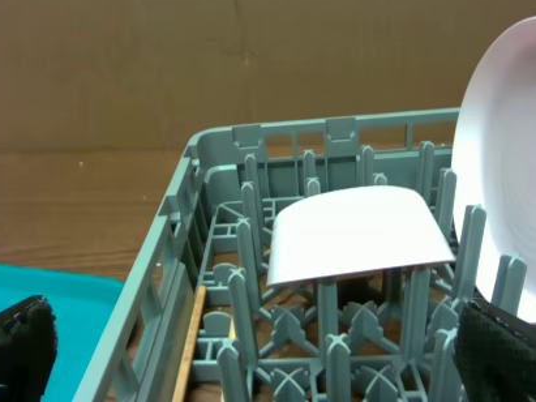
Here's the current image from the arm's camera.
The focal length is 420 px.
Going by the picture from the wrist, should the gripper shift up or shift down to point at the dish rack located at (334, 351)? down
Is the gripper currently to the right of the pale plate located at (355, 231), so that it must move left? nope
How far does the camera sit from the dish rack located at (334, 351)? 0.195 metres
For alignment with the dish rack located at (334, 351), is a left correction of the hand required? nope
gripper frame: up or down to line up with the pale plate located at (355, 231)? down
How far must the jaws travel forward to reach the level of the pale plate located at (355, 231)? 0.132 metres
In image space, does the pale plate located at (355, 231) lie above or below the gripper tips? above
